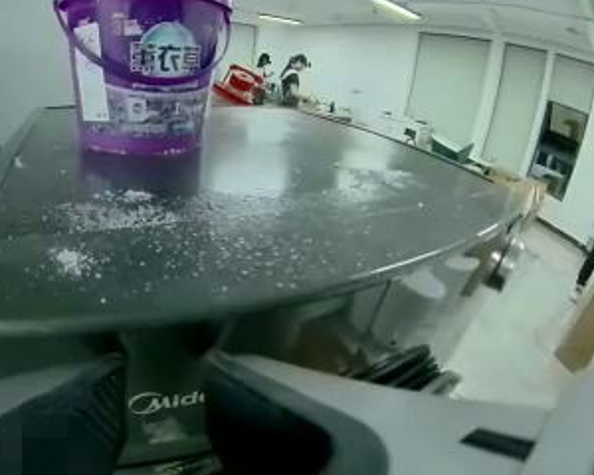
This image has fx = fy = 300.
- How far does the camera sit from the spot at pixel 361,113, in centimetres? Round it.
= 591
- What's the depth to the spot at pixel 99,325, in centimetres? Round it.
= 9
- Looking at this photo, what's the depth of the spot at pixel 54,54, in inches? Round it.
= 35
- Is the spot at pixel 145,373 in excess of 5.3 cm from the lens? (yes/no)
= yes
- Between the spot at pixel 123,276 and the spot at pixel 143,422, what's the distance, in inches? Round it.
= 3
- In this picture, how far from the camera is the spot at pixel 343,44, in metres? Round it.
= 5.69
